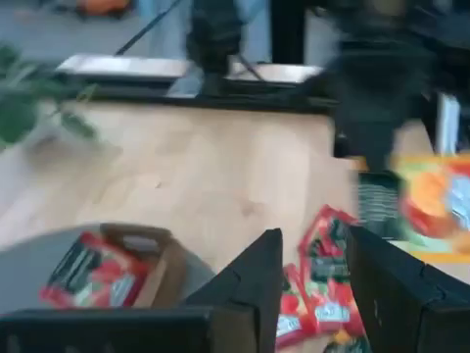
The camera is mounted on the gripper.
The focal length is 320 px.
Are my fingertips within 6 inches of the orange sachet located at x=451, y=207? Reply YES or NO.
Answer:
YES
